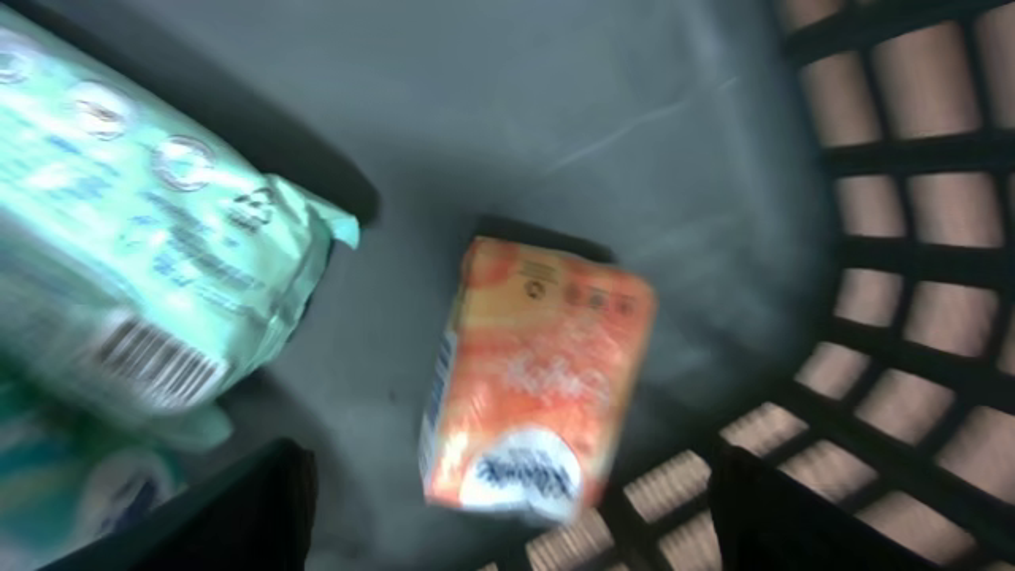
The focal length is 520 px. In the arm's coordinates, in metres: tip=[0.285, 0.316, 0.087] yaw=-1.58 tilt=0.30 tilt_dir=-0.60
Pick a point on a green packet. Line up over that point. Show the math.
Green packet: pixel (167, 245)
Going straight down, the gripper lands at: (477, 379)
Offset right in the picture ~ -0.072 m
Offset up in the picture ~ 0.036 m
Picture right, in the arm's axes = (cos(yaw), sin(yaw)) = (cos(-1.58), sin(-1.58)) = (-0.009, -1.000)
Picture up, in the arm's axes = (-sin(yaw), cos(yaw)) = (1.000, -0.009)
Move = offset right * picture right + offset up * picture up = -0.072 * (-0.009, -1.000) + 0.036 * (1.000, -0.009) = (0.037, 0.072) m
Goal = tip + move = (0.285, 0.316) + (0.037, 0.072) = (0.322, 0.388) m
Distance to move = sqrt(0.037**2 + 0.072**2) = 0.081 m
Lined up to begin with (within 0.02 m)? 0.081 >= 0.02, so no
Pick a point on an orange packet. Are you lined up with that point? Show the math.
Orange packet: pixel (551, 316)
Going straight down, the gripper lands at: (477, 379)
Offset right in the picture ~ 0.020 m
Offset up in the picture ~ 0.016 m
Picture right, in the arm's axes = (cos(yaw), sin(yaw)) = (cos(-1.58), sin(-1.58)) = (-0.009, -1.000)
Picture up, in the arm's axes = (-sin(yaw), cos(yaw)) = (1.000, -0.009)
Move = offset right * picture right + offset up * picture up = 0.020 * (-0.009, -1.000) + 0.016 * (1.000, -0.009) = (0.016, -0.020) m
Goal = tip + move = (0.285, 0.316) + (0.016, -0.020) = (0.301, 0.296) m
Distance to move = sqrt(0.016**2 + (-0.020)**2) = 0.026 m
Lined up (within 0.02 m)? 0.026 >= 0.02, so no
